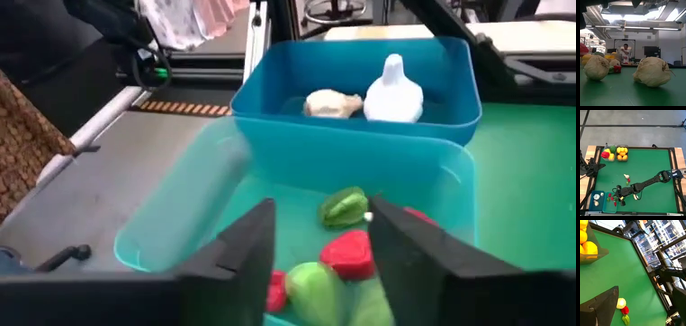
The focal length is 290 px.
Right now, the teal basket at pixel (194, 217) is 13.7 cm from the gripper tips.
